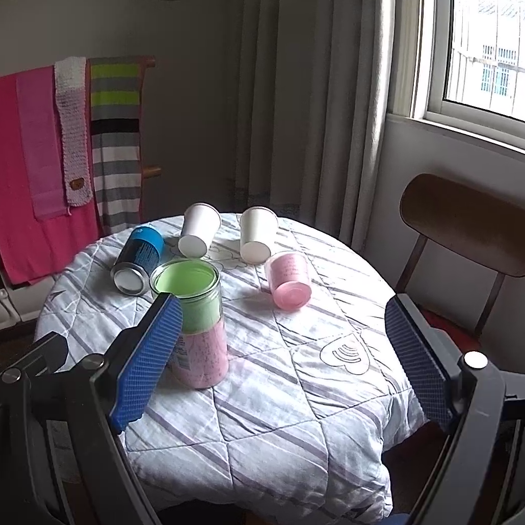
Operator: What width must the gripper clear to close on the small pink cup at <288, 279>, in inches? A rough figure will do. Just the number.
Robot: 2
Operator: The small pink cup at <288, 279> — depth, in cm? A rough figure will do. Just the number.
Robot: 40
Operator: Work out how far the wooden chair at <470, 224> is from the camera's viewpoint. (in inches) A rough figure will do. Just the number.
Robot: 28
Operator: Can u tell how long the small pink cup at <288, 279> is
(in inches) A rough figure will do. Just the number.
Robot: 3
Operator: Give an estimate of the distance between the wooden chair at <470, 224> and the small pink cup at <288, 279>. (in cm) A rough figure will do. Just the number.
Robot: 58
